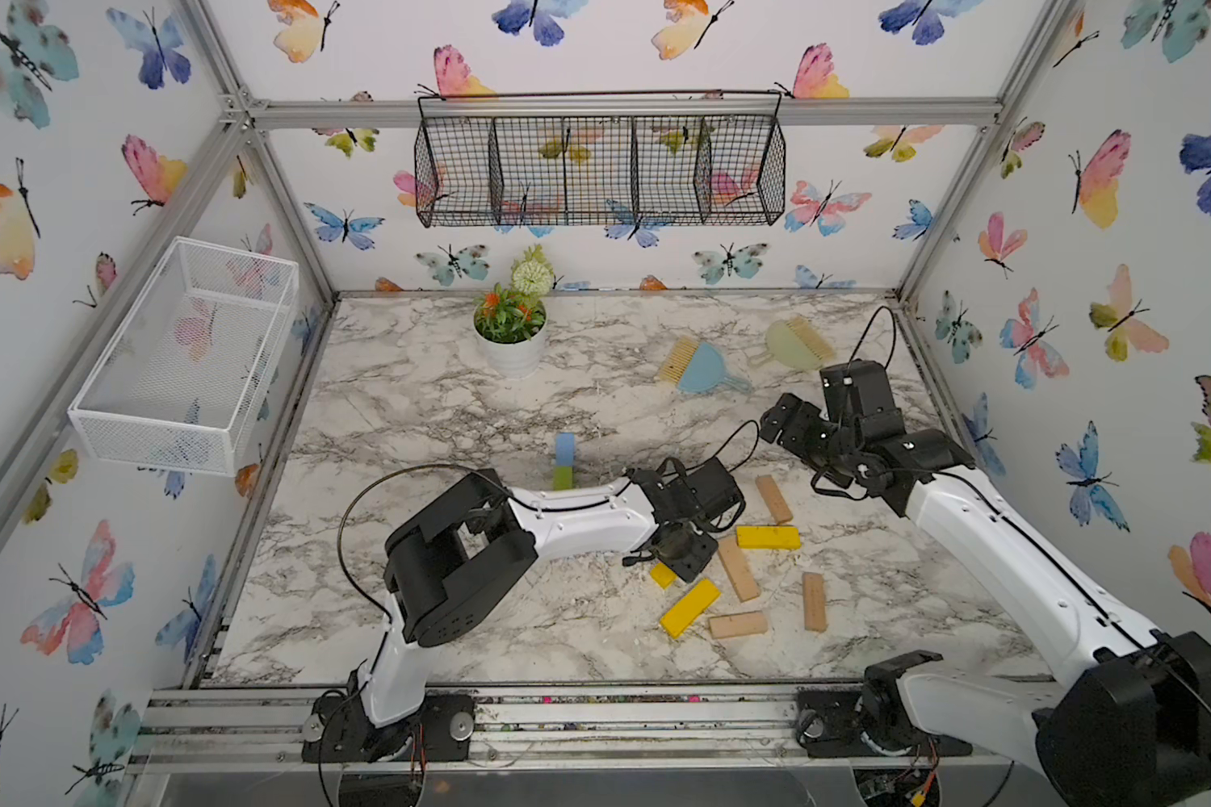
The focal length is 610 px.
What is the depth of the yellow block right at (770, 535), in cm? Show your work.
Actual size ≈ 9.5 cm
Endpoints: (737, 535), (802, 535)
Apparent size = 802 - 737 = 65 px
Distance from the camera = focal length × actual size / apparent size = 610 × 9.5 / 65 = 89.2 cm
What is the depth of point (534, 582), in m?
0.873
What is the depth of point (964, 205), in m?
1.075
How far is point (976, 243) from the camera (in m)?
1.059
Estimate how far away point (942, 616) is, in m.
0.840
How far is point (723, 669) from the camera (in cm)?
80.2
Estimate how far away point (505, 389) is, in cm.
108.4
